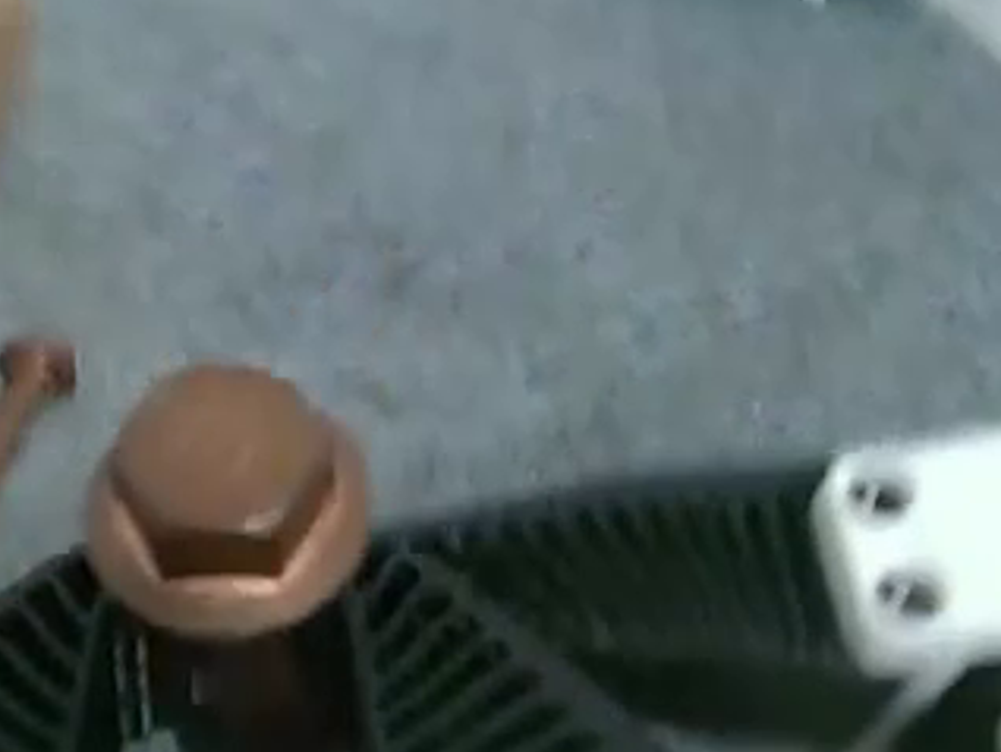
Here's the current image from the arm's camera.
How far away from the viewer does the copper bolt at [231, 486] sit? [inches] around 4.3 inches
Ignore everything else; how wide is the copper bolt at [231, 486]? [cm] around 2.2 centimeters
